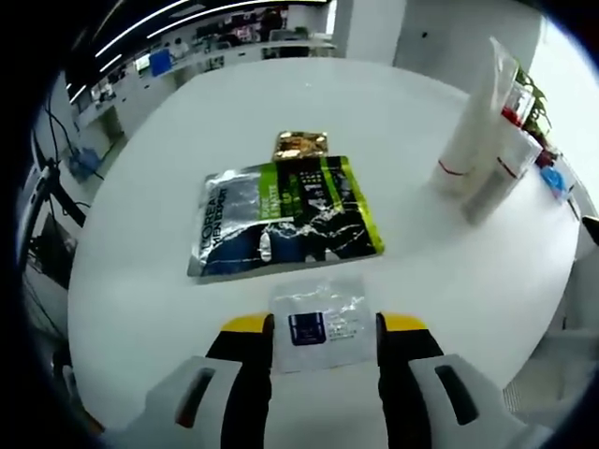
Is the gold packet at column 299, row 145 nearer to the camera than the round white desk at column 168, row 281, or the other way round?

the round white desk

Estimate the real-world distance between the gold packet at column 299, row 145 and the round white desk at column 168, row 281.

roughly 20.0 centimetres

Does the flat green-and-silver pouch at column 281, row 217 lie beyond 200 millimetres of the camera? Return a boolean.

false

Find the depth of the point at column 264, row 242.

roughly 14.9 centimetres

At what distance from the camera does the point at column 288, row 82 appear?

roughly 37.9 centimetres

